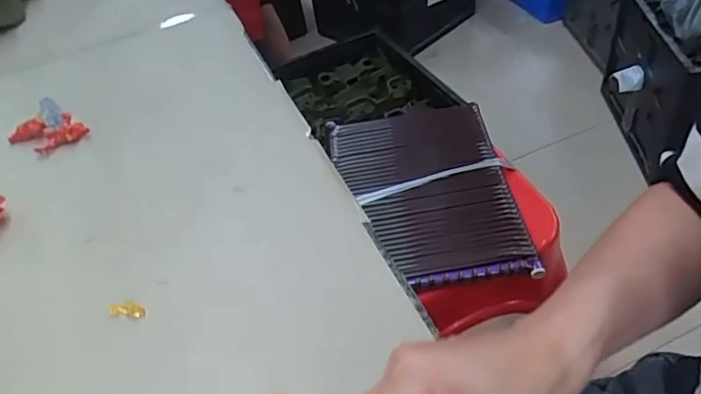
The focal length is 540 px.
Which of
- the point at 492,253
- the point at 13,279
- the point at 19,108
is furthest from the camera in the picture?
the point at 492,253

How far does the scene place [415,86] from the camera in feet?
3.885

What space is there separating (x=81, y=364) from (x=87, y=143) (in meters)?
0.224

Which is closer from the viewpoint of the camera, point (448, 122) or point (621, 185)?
point (448, 122)

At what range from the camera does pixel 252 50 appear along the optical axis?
575mm

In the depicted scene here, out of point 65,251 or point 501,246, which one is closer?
point 65,251

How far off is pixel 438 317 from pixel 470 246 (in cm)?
9.8

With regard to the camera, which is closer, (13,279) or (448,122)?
(13,279)

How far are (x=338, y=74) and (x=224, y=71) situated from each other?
0.778 m

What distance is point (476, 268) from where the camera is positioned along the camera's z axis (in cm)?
60.3

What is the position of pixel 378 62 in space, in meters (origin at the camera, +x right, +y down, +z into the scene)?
(0.067, -0.315, 1.273)

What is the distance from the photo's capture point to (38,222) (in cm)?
44.3

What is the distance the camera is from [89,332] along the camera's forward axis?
37.2 centimetres

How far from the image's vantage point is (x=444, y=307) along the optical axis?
646mm

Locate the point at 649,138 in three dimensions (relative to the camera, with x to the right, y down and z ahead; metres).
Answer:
(0.722, -0.141, 1.280)

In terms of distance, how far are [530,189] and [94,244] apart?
0.515 metres

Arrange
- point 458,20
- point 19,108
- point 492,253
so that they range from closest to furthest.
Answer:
point 19,108
point 492,253
point 458,20

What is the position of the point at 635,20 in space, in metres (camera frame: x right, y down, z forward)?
(0.688, -0.427, 1.287)

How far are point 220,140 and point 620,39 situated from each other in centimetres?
121.4

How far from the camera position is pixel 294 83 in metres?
1.254

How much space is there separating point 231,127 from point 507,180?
0.379 metres

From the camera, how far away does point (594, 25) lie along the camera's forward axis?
1552 mm

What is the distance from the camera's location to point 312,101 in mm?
1220
